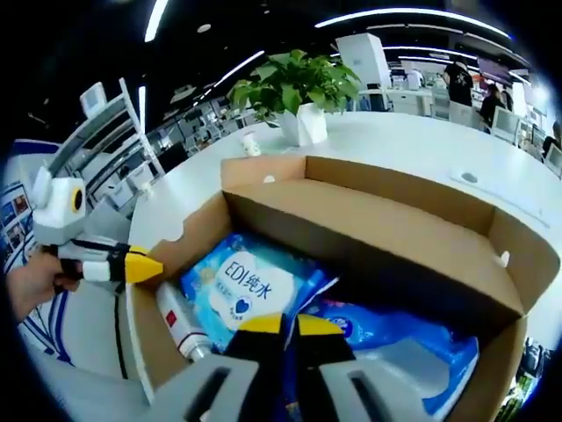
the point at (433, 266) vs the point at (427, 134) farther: the point at (427, 134)
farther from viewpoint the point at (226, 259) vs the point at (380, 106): the point at (380, 106)
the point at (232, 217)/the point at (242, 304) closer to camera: the point at (242, 304)
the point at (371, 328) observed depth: 89 millimetres
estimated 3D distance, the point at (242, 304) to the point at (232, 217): 111 millimetres
